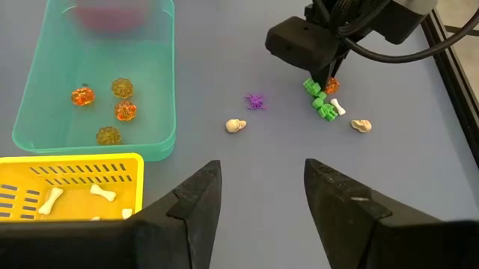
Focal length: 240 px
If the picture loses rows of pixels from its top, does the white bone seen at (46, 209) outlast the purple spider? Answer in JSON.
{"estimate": "yes"}
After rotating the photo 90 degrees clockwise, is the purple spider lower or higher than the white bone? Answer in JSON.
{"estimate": "lower"}
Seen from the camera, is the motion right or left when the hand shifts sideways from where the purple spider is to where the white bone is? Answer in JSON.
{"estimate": "left"}
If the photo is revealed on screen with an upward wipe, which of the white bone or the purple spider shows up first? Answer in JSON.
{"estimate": "the white bone"}
